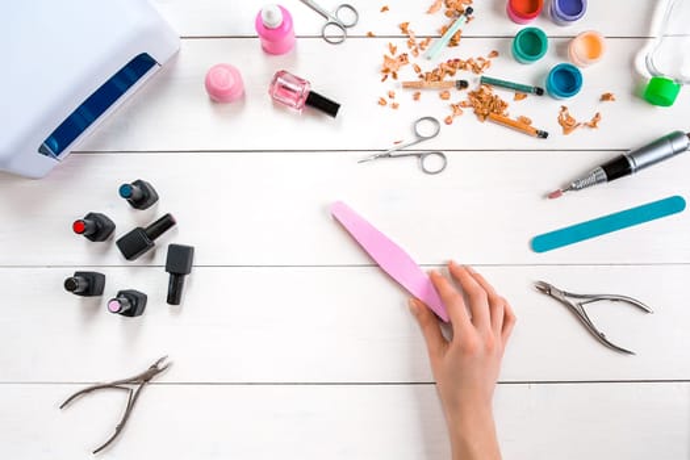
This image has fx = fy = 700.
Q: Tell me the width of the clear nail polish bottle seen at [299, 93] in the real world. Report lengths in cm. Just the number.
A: 3.3
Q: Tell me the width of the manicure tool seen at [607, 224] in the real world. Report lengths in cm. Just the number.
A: 1.8
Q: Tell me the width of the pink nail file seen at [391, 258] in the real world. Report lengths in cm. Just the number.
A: 3.1
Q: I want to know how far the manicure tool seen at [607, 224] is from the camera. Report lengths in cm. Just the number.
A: 78.1
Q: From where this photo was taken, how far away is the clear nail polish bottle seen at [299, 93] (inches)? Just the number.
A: 30.3
